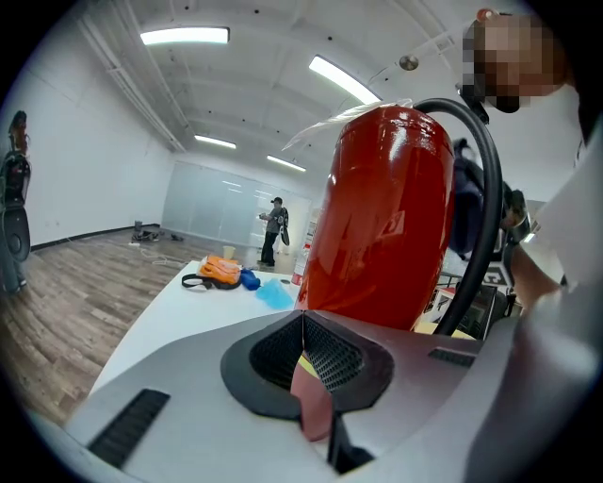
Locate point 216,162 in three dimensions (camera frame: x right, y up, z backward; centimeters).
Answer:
(-284.8, 259.9, -392.8)

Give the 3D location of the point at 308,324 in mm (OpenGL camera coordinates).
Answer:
(4, -61, -95)

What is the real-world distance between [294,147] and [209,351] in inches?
195.59

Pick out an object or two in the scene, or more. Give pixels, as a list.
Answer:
- red cylinder [387,218]

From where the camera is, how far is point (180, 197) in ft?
11.839

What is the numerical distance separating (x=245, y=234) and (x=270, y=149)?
3072 mm

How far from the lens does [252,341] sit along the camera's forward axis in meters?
0.063

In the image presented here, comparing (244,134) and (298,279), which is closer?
(298,279)

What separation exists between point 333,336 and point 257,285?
541mm

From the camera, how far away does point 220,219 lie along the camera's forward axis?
4242mm

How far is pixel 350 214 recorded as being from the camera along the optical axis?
0.107m

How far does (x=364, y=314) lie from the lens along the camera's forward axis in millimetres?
110

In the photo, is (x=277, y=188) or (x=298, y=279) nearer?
(x=298, y=279)

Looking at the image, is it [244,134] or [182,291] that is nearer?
[182,291]

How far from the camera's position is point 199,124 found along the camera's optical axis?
2924 millimetres

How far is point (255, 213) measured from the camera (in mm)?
4723

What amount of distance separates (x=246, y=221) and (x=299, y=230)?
197.7cm

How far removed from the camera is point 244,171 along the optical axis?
14.295 ft
